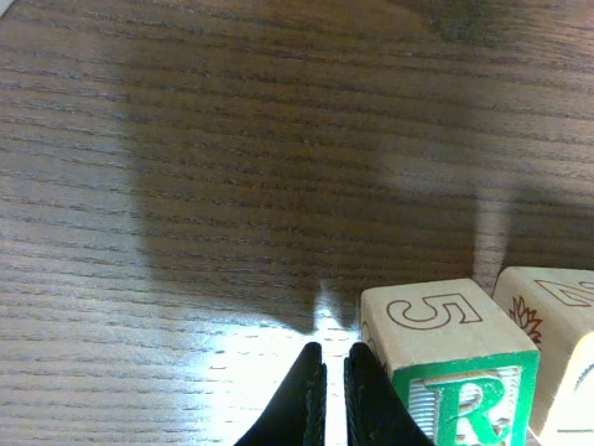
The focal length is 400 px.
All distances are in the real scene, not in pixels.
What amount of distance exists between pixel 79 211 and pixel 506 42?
10.1cm

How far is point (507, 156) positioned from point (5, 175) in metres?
0.112

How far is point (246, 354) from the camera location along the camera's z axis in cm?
10.6

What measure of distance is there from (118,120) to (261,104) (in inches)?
1.17

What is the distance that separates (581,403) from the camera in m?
0.076

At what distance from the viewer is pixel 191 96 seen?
0.085 metres

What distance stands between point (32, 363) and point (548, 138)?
5.40 inches

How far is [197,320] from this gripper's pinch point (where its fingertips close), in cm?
3.4

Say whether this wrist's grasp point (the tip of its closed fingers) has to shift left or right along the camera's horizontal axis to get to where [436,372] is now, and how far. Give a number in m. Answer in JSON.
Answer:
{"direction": "right", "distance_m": 0.017}

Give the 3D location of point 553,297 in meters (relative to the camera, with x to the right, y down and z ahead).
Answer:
(0.057, 0.017, 0.084)

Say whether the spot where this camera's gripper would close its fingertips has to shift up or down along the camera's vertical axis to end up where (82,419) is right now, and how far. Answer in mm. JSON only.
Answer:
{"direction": "down", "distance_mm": 18}

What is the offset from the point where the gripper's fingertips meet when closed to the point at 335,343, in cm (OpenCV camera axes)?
(0.3, -0.2, 1.1)

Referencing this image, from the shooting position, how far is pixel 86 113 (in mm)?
86

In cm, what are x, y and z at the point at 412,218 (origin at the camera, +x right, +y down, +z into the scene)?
(2.8, -0.1, 9.6)

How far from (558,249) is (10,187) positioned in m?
0.131

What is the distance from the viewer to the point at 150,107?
3.38 inches

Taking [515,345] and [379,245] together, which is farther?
[379,245]

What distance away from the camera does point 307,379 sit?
0.242 feet

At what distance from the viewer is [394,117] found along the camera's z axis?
0.290 feet

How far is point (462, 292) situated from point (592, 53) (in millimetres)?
62

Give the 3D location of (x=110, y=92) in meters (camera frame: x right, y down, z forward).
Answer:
(-0.037, -0.026, 0.085)

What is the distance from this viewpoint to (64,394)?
0.351 ft

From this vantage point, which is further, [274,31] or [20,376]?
[20,376]

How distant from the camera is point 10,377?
4.12 inches
